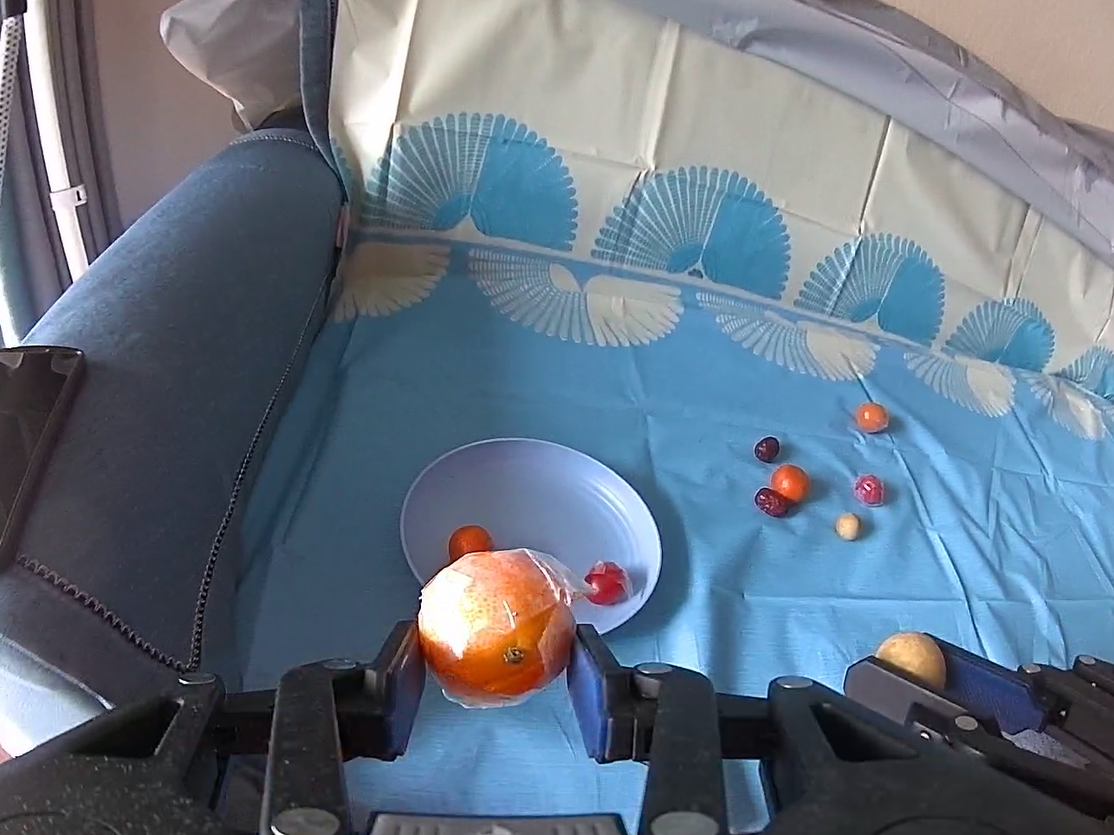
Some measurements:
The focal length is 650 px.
To get the orange at pixel (496, 628) sliding away from the small tan fruit at pixel (909, 651), which side of it do I hit, right or left, camera view?
Options: left | right
Answer:
right
If the camera pans steadily, which direction, right or left, keeps the small tan fruit at pixel (909, 651) in view the longest?
Options: left | right
Answer:
right
If the photo were flipped vertically, which side would the blue fan-patterned cloth at pixel (1045, 526) be on, right or left?
Options: left | right
Answer:
right
